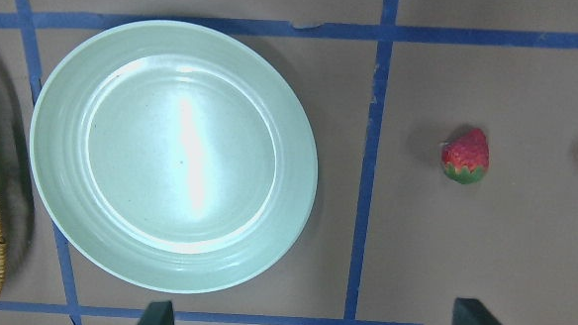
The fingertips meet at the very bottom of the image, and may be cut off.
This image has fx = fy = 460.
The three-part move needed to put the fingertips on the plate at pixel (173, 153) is 3.6 in to the left, 1.4 in up and 7.2 in forward.
